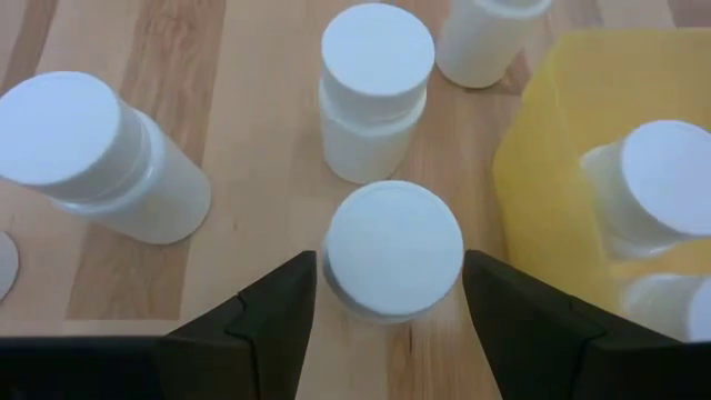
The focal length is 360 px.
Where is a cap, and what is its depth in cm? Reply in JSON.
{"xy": [376, 42], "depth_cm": 11.2}
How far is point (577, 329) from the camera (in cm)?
6.1
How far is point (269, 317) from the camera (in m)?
0.07
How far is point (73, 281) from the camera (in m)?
0.15
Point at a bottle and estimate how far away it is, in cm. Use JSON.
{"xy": [87, 151], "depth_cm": 9.7}
